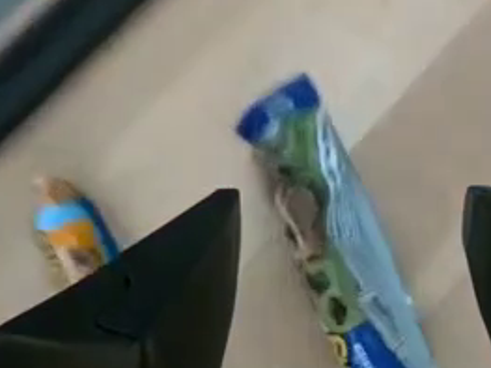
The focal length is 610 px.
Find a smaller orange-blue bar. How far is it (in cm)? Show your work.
Pixel: (66, 230)
Edge pixels: (39, 240), (98, 208)
Size in the image = √((98 − 39)² + (240 − 208)²) = 67 px
Physical size ≈ 2.2 cm
Depth = focal length × physical size / size in the image = 610 × 2.2 / 67 = 20.0 cm
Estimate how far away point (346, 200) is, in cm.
21.1
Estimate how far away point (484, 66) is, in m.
0.244
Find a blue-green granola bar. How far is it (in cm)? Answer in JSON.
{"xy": [333, 256], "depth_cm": 20.2}
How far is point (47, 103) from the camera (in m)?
0.239
